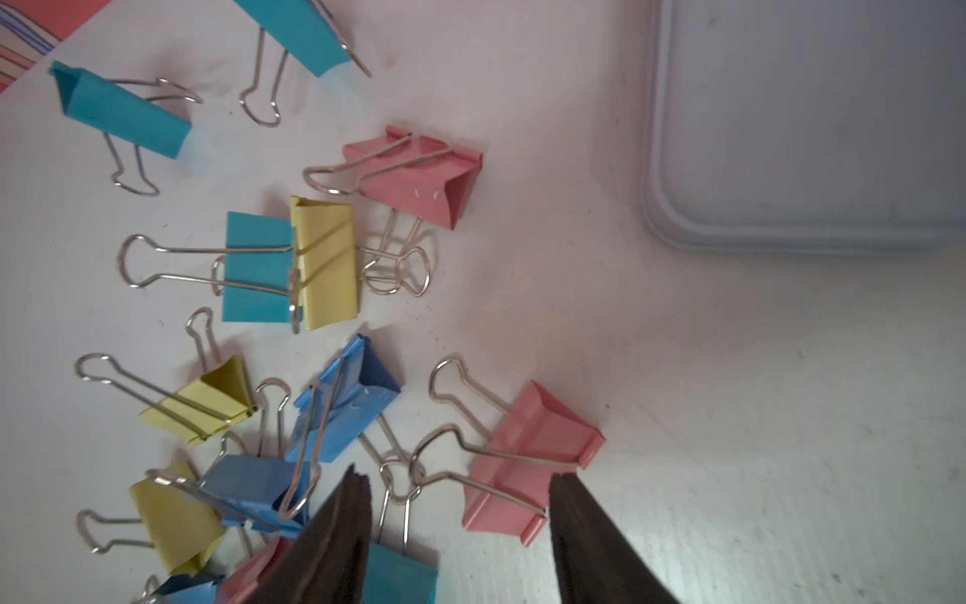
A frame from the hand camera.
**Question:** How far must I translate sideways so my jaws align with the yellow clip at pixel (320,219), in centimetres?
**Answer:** left: 6.6 cm

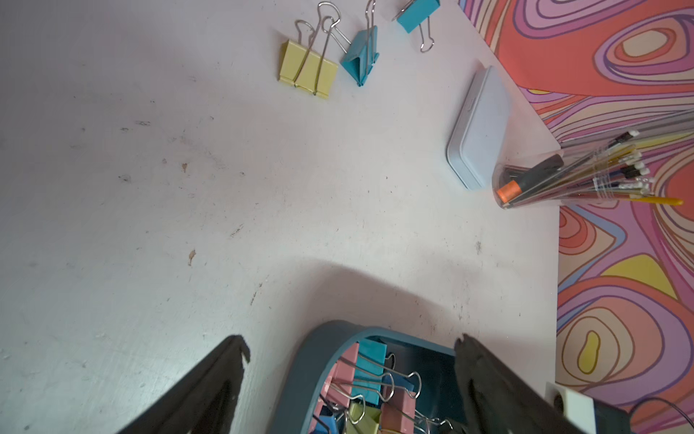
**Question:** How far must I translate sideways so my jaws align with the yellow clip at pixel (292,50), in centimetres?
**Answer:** left: 4.8 cm

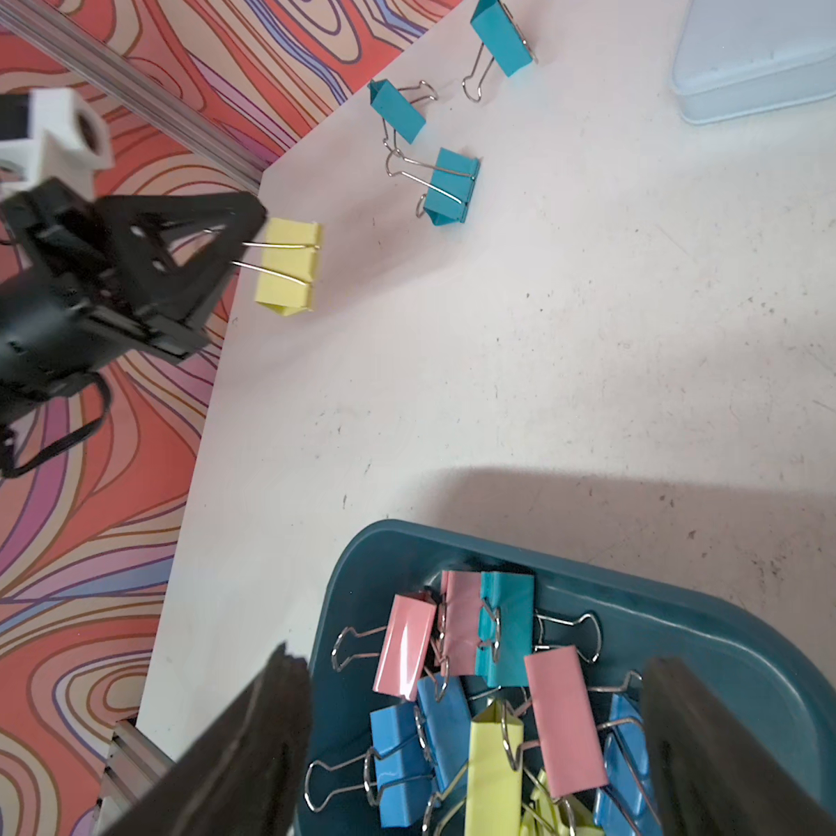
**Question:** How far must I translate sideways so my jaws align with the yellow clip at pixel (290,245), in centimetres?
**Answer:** left: 12.0 cm

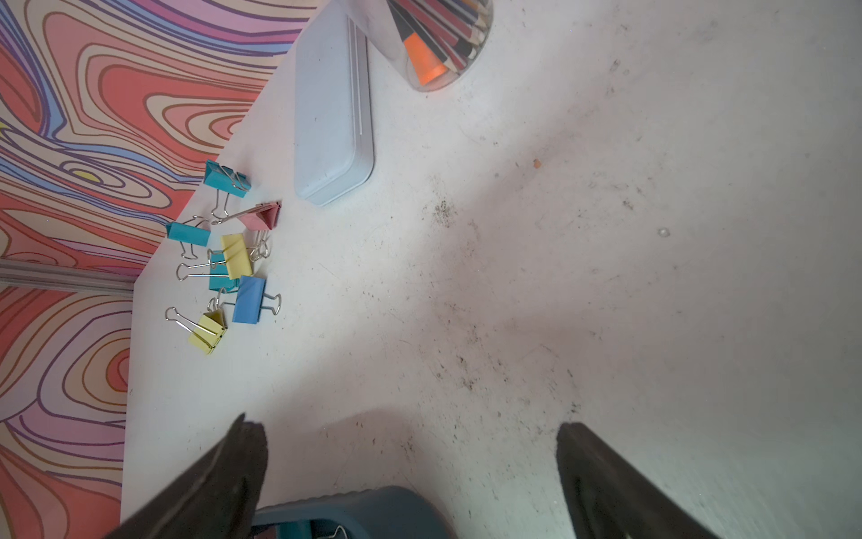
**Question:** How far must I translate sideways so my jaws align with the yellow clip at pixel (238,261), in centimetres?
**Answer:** left: 22.5 cm

